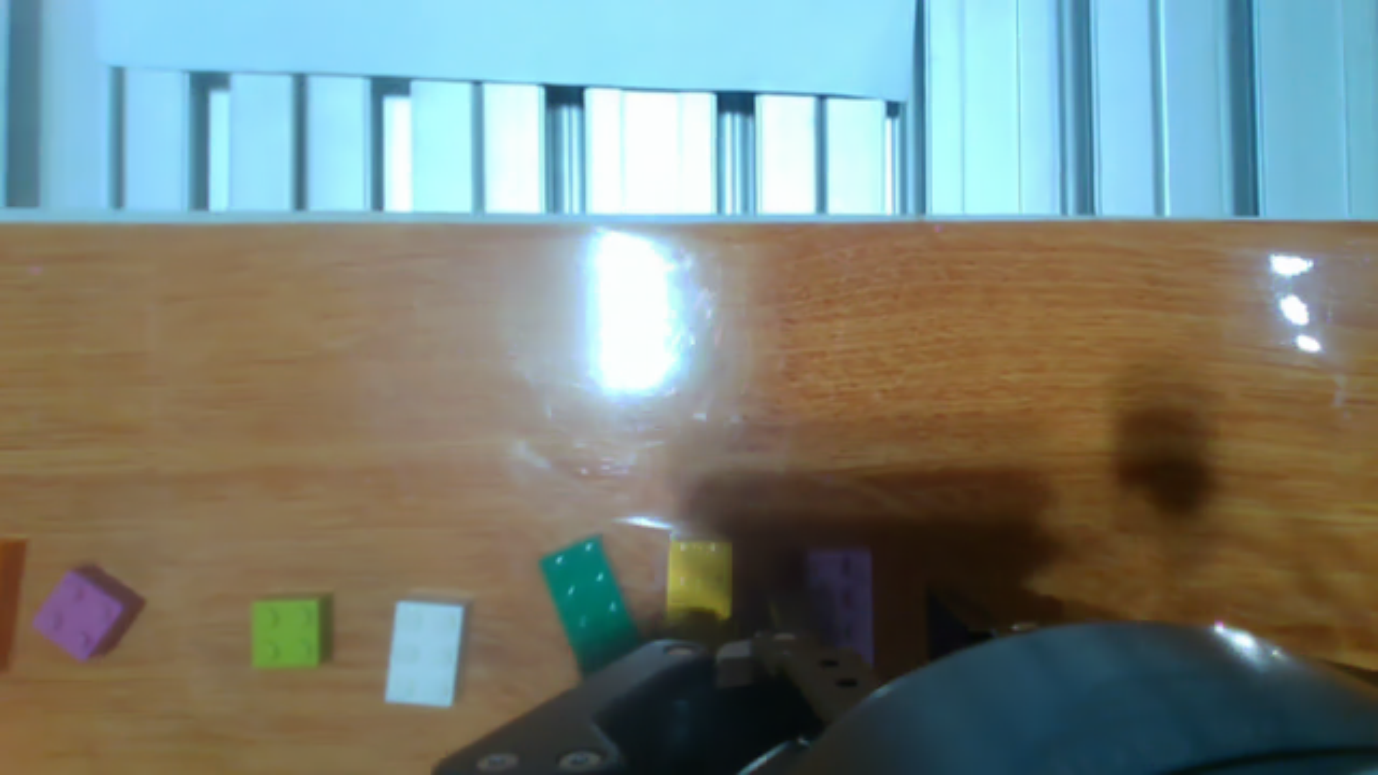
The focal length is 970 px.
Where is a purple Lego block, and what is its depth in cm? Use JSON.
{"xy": [840, 567], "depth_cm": 24.7}
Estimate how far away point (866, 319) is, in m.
0.256
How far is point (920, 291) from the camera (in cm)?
25.7
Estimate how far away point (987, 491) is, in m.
0.255
